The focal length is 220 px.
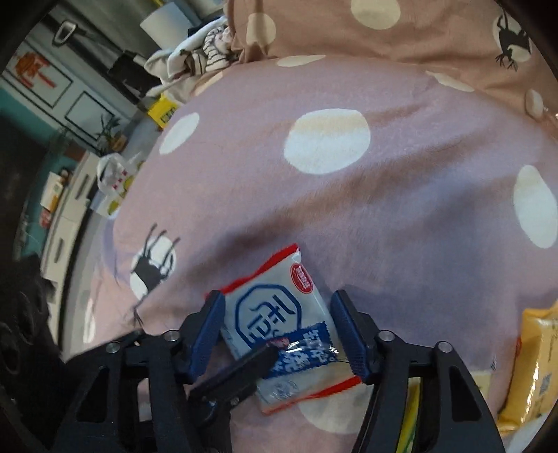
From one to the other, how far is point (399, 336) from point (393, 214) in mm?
72

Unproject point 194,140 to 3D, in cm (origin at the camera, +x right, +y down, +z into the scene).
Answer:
(-9.8, -11.5, 22.2)

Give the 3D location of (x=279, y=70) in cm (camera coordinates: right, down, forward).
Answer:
(0.2, -22.0, 21.9)

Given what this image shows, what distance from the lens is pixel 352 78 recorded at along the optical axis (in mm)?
169

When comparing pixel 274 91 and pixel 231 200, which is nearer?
pixel 231 200

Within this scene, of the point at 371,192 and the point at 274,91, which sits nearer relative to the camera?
the point at 371,192

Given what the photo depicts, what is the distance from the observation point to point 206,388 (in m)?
0.076

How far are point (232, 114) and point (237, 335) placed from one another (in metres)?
0.222

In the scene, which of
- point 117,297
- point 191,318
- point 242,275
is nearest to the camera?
point 191,318

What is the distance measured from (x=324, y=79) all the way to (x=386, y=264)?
20.0 centimetres

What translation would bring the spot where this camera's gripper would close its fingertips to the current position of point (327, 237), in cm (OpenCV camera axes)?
(3.0, -3.7, 0.1)

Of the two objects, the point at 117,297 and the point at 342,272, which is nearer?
the point at 342,272

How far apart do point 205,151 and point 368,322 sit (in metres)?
0.210

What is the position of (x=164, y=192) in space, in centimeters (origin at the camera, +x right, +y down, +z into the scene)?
(-12.4, -5.0, 21.0)

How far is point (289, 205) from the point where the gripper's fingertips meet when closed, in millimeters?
61

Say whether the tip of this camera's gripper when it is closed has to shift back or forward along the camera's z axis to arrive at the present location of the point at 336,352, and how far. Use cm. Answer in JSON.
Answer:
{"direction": "back", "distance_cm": 2.8}

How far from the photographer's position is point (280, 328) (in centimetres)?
11.3

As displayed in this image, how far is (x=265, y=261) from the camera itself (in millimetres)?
140

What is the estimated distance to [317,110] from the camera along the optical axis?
0.166 m

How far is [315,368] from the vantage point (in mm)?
102

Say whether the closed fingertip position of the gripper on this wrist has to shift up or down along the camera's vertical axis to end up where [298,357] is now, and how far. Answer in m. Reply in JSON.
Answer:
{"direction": "down", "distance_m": 0.030}

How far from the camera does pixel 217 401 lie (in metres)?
0.070

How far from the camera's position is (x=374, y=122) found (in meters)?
0.141

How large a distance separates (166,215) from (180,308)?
9.4 centimetres

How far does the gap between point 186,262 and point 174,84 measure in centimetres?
39.9

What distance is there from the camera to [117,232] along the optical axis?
23.2 centimetres

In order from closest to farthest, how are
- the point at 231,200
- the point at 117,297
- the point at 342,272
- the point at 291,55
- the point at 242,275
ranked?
the point at 342,272
the point at 242,275
the point at 231,200
the point at 117,297
the point at 291,55
